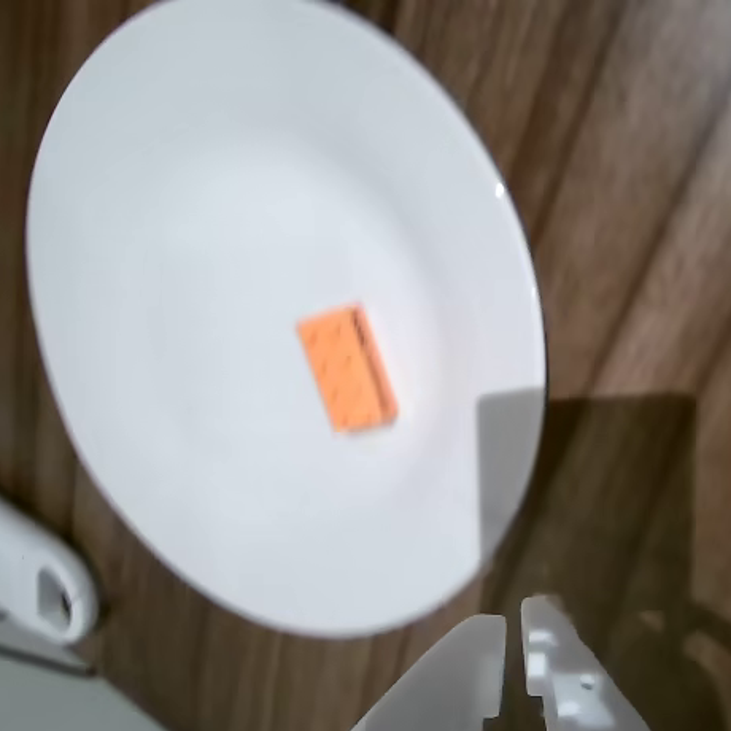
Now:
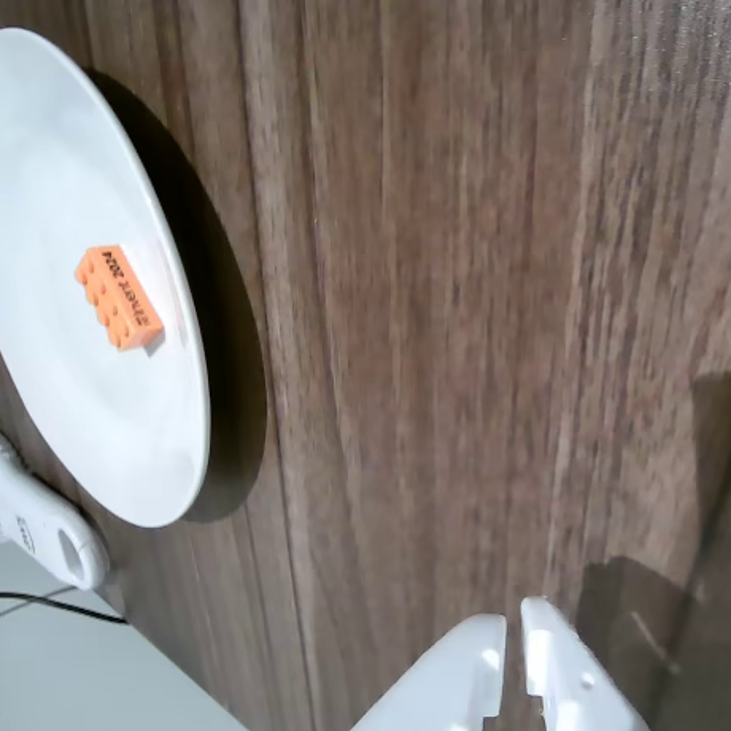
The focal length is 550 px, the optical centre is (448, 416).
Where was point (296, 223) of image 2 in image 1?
[676, 365]
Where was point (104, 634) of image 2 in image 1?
[67, 690]
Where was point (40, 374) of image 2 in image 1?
[114, 394]
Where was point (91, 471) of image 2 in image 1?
[177, 530]
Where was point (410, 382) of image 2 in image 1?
out of view
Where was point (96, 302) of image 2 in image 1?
[324, 367]
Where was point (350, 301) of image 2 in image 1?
[725, 466]
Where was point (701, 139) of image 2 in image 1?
out of view
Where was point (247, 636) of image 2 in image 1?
out of view
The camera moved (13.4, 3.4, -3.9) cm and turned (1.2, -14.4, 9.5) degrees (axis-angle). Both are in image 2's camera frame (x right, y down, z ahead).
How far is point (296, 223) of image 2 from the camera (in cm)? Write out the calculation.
In image 1: (676, 365)
Lens distortion: small
With the camera's turn undone = (676, 365) rotated by (-1.2, 14.4, -9.5) degrees = (846, 315)
Shift in x = 846 - 296 = 550 px
Pixels from centre = 846 - 448 = 398 px
Depth = (focal length × move right - pixels from centre × move ahead) / shift = (550 × 13.4 - 398 × (-3.9)) / 550 = (7370 - (-1552.2)) / 550 = 8922.2 / 550 = 16.2 cm
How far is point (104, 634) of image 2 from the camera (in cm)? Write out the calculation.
In image 1: (67, 690)
Lens distortion: small
With the camera's turn undone = (67, 690) rotated by (-1.2, 14.4, -9.5) degrees = (285, 714)
Shift in x = 285 - 104 = 181 px
Pixels from centre = 285 - 448 = -163 px
Depth = (focal length × move right - pixels from centre × move ahead) / shift = (550 × 13.4 - (-163) × (-3.9)) / 181 = (7370 - 635.7) / 181 = 6734.3 / 181 = 37.2 cm
